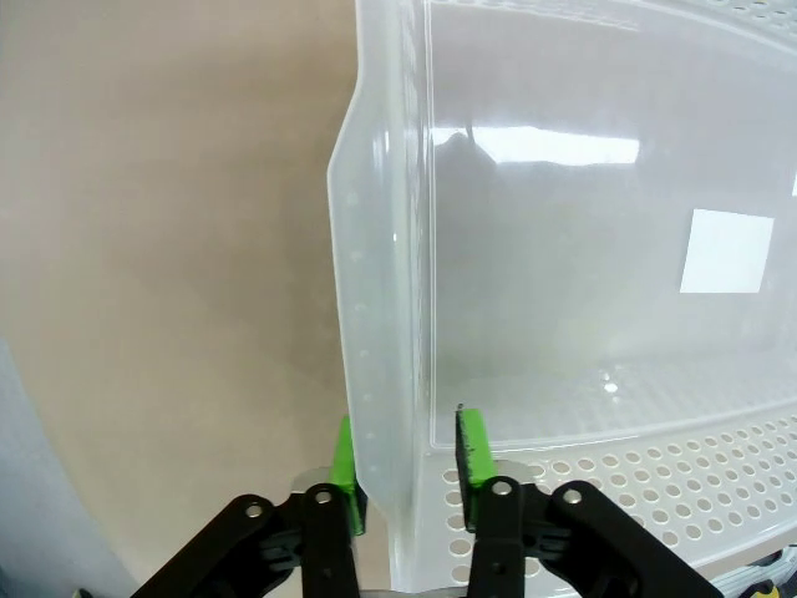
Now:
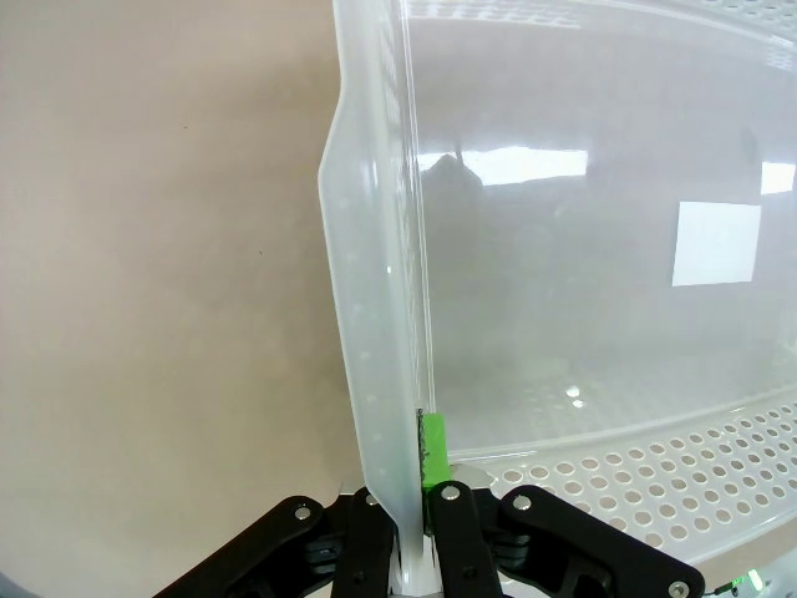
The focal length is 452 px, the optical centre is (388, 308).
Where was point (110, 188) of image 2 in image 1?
[711, 130]
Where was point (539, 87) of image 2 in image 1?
out of view
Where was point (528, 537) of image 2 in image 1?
on the gripper
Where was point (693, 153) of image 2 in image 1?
out of view
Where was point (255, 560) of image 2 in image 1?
on the gripper
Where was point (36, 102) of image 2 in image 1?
[656, 21]
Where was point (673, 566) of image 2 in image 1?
on the gripper
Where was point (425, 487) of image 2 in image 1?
on the gripper
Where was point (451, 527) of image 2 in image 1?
on the gripper
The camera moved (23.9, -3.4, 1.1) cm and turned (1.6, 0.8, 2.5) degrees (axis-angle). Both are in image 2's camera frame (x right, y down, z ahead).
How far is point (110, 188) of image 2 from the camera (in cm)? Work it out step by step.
Match in image 1: (711, 130)
Lens distortion: too large to triangulate
Depth by eye ≈ 14.3 cm
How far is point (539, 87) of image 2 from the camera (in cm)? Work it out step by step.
Match in image 1: out of view, so can't triangulate
Depth by eye ≈ 14.8 cm
